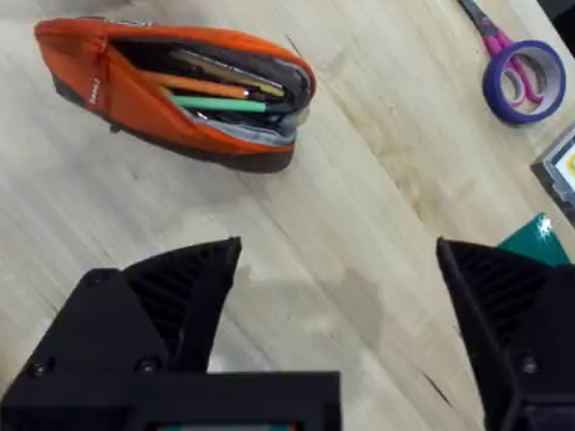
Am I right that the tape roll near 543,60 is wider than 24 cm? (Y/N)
N.
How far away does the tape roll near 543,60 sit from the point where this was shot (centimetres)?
53.7
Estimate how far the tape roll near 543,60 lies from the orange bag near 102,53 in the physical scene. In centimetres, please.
48.3
